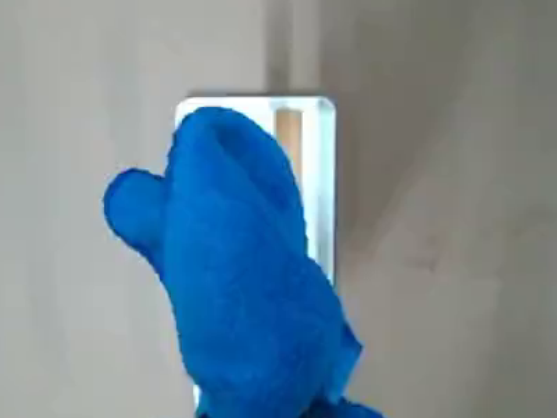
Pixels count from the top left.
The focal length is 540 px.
When you look at this photo, can you tell me which of the two, the point at x=421, y=78 or the blue rag at x=245, y=260, is positioned farther away from the camera that took it?
Answer:
the point at x=421, y=78
Estimate depth: the point at x=88, y=393. Report lengths in cm.
Answer:
44.4cm
How far does the camera sit from the point at x=135, y=117, in cm?
Answer:
38.5cm
